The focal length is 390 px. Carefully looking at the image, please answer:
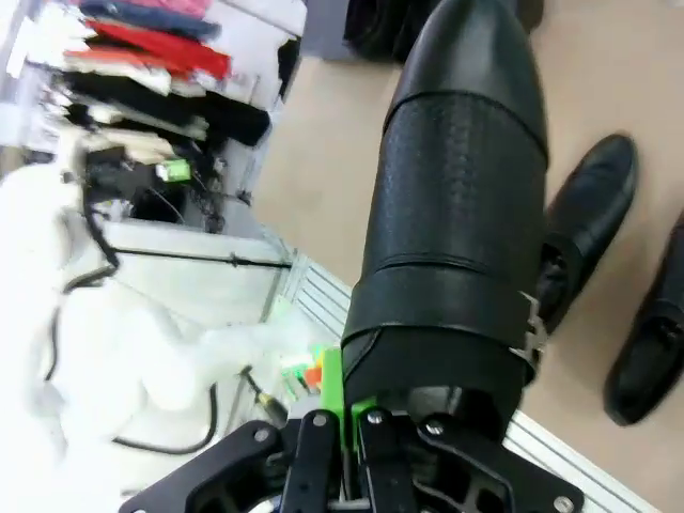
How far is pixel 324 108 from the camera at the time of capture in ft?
2.413

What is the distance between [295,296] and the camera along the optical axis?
0.974m

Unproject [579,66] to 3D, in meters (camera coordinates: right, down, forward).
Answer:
(0.310, -0.254, 0.389)

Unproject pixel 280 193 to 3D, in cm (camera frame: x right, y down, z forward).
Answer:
(-12.9, -14.9, 81.7)

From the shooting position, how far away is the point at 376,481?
8.0 centimetres

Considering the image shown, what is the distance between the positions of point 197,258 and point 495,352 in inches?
40.99

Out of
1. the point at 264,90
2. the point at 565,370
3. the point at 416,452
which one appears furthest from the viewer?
the point at 264,90

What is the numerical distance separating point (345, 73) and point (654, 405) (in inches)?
28.70

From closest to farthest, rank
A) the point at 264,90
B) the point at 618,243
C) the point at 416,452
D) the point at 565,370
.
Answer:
the point at 416,452, the point at 618,243, the point at 565,370, the point at 264,90

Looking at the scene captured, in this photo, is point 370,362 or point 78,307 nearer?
point 370,362

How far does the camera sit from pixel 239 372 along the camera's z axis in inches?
30.97

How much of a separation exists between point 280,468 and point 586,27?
58.0 cm

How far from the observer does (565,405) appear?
390 millimetres

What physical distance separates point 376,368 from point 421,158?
0.076 m

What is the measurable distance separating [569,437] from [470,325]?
1.330 ft

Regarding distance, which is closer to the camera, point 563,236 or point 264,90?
point 563,236

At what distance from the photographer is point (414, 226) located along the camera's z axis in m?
0.131

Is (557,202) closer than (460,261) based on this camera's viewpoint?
No

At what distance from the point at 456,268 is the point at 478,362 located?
1.23 inches

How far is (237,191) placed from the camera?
2751 mm

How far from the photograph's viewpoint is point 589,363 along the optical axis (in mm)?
377

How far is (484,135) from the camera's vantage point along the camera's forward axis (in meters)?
0.131

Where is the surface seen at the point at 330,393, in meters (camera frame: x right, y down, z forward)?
(-0.003, 0.042, 0.119)
